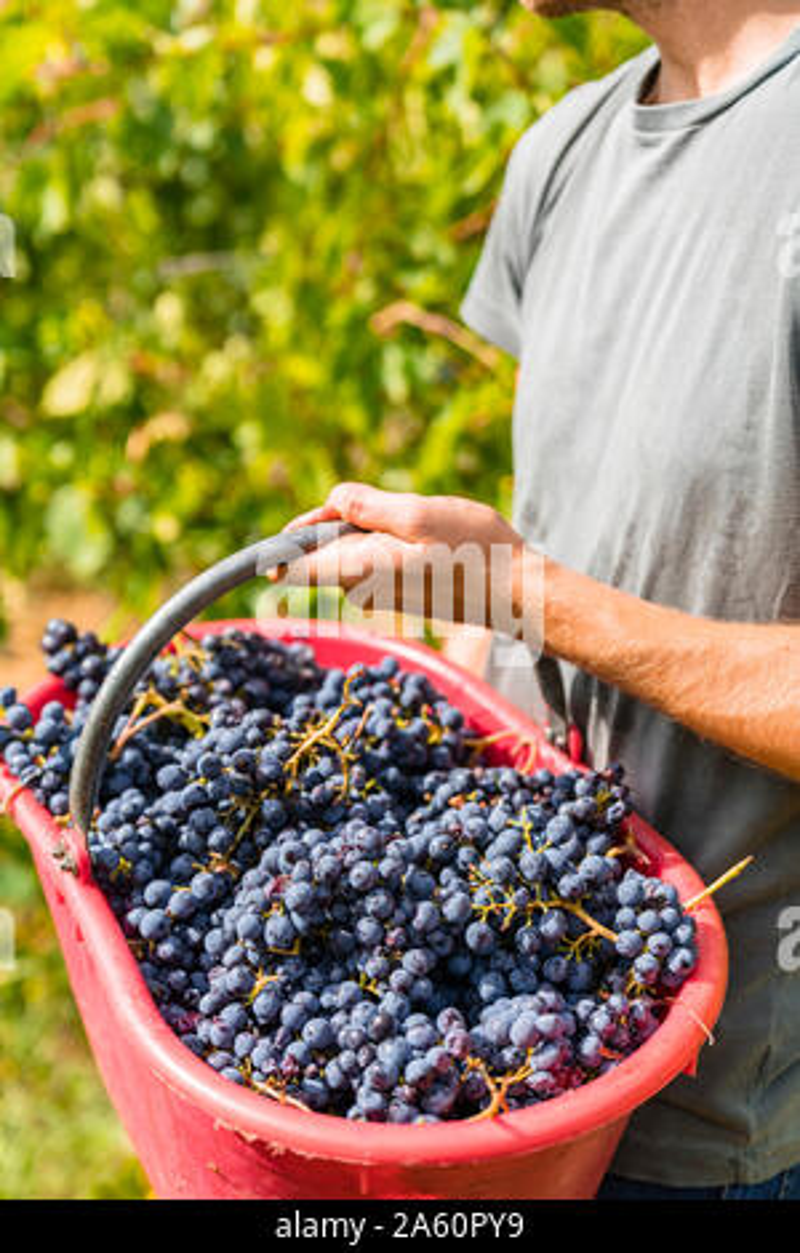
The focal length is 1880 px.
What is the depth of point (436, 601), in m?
1.41
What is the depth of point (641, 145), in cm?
161.7
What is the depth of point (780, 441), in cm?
144.4
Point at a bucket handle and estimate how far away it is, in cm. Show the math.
Position in the image: (164, 635)
Opposite edges: (70, 811), (318, 523)
Size in pixels = √((318 − 70)² + (811 − 523)²) = 380 px
Real size ≈ 27.0 cm
Depth = focal length × real size / size in pixels = 1880 × 27.0 / 380 = 133.6 cm
